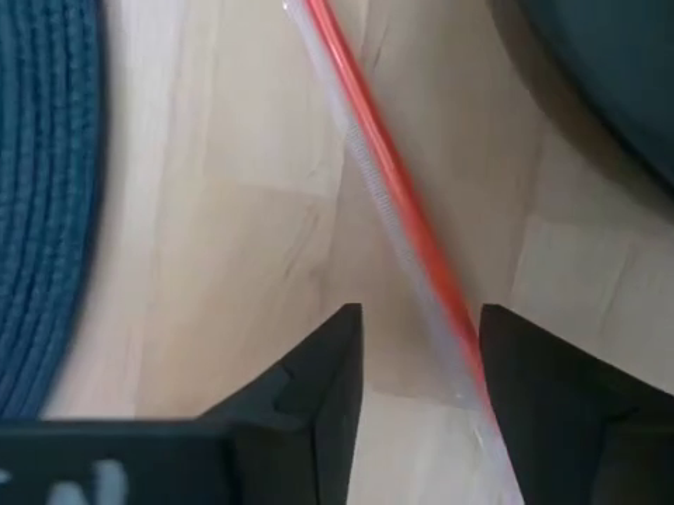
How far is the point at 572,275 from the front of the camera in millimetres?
121

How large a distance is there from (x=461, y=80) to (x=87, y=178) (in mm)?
107

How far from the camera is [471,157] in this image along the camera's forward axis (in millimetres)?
121

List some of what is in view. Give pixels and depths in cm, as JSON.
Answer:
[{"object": "straw", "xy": [400, 211], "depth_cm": 12.5}]

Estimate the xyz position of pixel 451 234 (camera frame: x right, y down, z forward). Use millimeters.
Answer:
(32, -5, 124)

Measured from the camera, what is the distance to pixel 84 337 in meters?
0.14

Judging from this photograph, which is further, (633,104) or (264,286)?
(264,286)

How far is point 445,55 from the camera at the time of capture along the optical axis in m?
0.12

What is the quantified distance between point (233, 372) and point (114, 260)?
1.89 inches

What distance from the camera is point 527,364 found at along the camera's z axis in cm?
7.7

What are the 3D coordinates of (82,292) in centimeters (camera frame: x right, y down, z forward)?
(-7.5, 1.2, 13.8)

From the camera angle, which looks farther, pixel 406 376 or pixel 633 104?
pixel 406 376

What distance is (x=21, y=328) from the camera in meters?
0.14

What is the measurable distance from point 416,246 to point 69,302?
102mm

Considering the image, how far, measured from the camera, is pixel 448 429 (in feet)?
0.44

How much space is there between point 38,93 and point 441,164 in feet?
0.37

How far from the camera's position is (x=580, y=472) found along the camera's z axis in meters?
0.06
